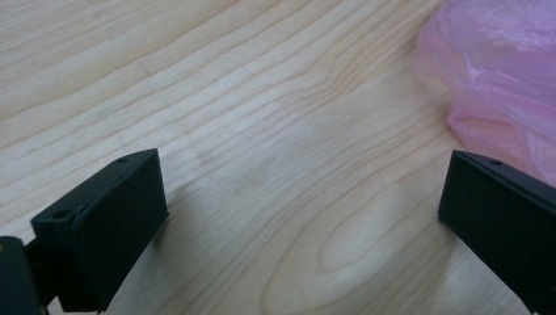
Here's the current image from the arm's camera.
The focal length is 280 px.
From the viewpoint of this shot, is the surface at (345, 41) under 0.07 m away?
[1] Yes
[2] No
[2] No
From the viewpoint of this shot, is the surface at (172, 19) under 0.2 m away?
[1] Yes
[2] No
[1] Yes
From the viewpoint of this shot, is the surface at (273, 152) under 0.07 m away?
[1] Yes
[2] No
[2] No
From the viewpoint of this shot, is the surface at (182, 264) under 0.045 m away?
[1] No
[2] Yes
[1] No
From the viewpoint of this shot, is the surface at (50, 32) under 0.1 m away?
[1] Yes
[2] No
[2] No
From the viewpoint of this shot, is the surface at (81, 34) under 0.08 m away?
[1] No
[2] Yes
[1] No
